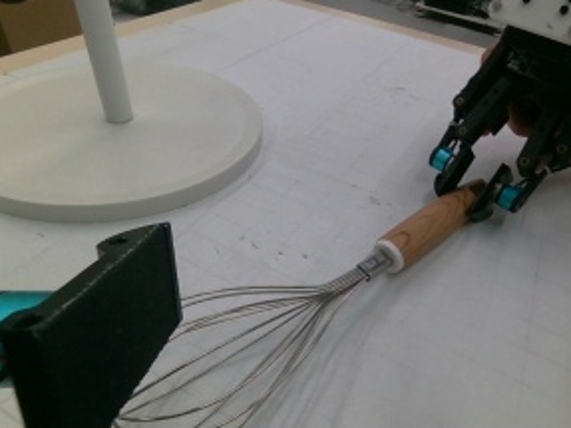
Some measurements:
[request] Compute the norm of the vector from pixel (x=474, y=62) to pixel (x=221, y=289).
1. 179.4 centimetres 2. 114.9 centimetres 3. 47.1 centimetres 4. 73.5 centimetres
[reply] 3
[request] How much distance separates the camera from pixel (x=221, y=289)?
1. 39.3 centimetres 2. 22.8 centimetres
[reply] 2
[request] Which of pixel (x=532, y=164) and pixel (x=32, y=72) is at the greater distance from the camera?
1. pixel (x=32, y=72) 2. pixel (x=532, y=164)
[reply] 1
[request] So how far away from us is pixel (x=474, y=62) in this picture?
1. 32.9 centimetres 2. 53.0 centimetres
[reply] 2
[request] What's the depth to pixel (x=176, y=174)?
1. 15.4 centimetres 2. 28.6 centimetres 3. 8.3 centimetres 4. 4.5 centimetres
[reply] 2
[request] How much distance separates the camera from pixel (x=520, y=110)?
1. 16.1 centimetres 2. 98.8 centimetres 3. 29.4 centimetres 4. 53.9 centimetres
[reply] 3
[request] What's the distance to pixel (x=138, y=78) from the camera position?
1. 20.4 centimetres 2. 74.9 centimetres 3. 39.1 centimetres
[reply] 3
